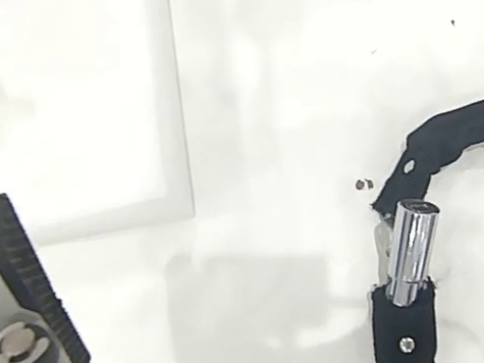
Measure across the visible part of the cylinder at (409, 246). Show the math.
Real size ≈ 5.0 cm
Edges: (400, 306), (418, 199)
Apparent size = √((418 - 400)² + (306 - 199)²) = 109 px
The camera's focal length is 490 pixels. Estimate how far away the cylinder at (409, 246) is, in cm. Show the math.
Depth = focal length · real size / apparent size = 490 · 5.0 / 109 = 22.5 cm
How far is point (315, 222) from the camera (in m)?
0.262
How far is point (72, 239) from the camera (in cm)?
27.3
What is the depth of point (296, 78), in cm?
27.6
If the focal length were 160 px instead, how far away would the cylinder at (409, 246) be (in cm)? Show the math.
Depth = focal length · real size / apparent size = 160 · 5.0 / 109 = 7.3 cm
